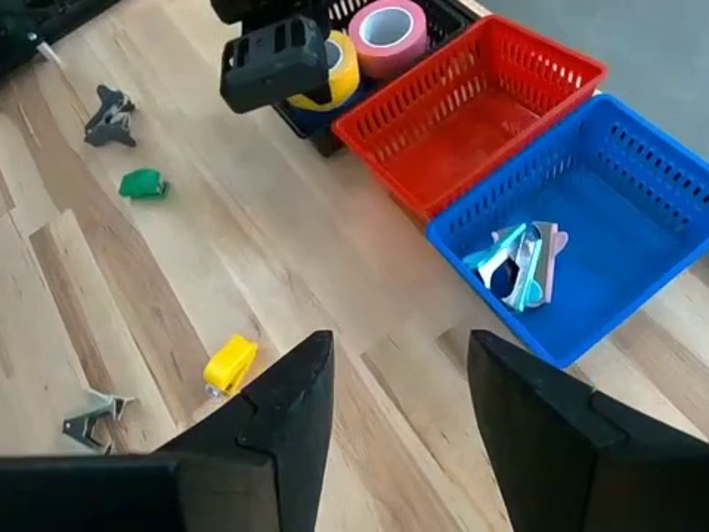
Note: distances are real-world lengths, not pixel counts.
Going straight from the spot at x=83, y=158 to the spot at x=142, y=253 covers 0.134 metres.
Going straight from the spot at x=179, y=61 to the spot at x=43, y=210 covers 0.194 metres.
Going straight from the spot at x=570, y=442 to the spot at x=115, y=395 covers 0.365 metres.
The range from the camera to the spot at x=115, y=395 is 0.356 metres.
